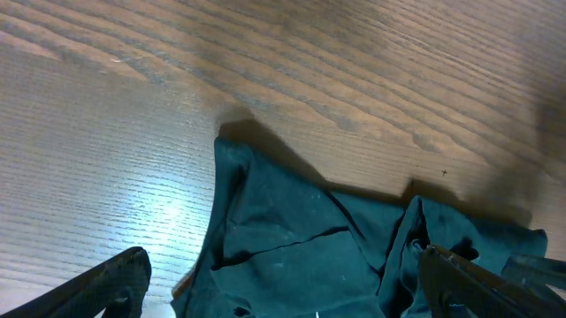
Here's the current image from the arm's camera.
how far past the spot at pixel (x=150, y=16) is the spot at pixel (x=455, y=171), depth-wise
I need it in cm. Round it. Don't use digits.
Eight centimetres
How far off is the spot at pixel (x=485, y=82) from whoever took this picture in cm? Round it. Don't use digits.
Twenty-nine centimetres
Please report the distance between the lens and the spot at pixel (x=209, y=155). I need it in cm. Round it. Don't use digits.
Twenty-four centimetres
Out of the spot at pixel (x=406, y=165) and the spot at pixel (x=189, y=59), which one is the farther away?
The spot at pixel (x=406, y=165)
